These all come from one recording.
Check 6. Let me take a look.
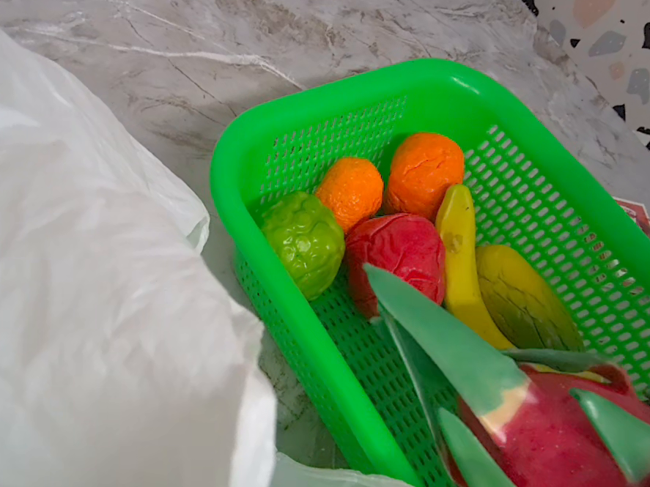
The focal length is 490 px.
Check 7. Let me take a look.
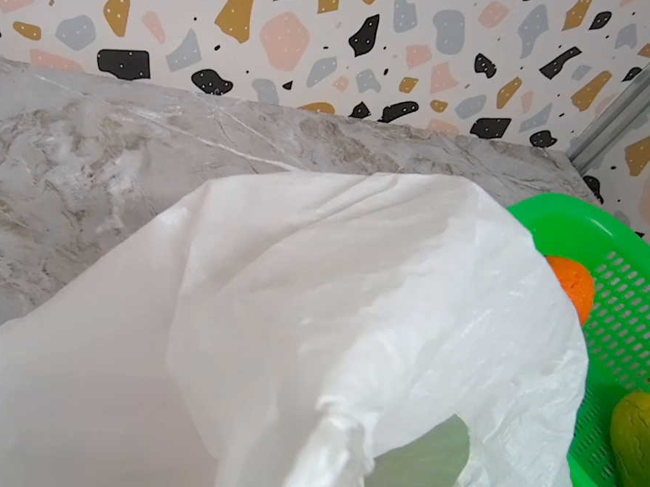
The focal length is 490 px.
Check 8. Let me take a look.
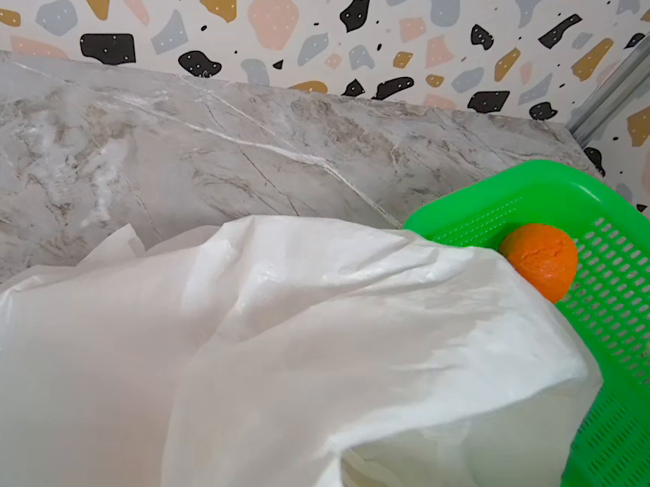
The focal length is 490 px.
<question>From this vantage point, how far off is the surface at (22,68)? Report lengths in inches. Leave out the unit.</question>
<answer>17.0</answer>
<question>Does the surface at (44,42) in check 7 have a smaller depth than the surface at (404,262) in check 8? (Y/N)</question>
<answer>N.</answer>
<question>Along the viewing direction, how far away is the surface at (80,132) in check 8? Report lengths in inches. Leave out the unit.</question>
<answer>16.4</answer>
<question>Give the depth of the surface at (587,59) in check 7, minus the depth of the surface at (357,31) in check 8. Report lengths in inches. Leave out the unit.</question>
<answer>5.4</answer>
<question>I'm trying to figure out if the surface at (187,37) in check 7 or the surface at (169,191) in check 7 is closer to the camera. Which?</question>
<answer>surface at (169,191) in check 7</answer>
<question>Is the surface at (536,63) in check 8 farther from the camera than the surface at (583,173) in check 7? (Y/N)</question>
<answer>N.</answer>
